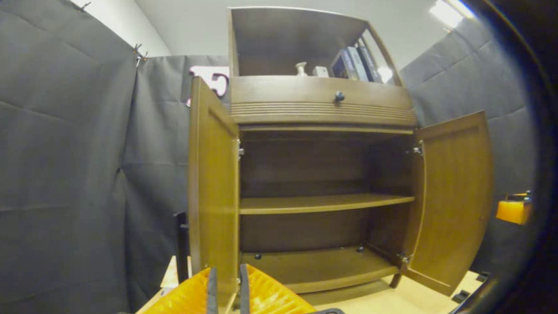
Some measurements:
The spot at (x=319, y=240) appears at a camera distance of 90 cm.
In terms of distance to the camera, between the spot at (x=70, y=76) and the spot at (x=170, y=171) the larger belongs to the spot at (x=170, y=171).
The spot at (x=369, y=106) has a depth from the camera of 60 cm.
Out of the spot at (x=186, y=118) and the spot at (x=164, y=33), closest to the camera is the spot at (x=186, y=118).
The spot at (x=148, y=280) is at a depth of 86 cm.
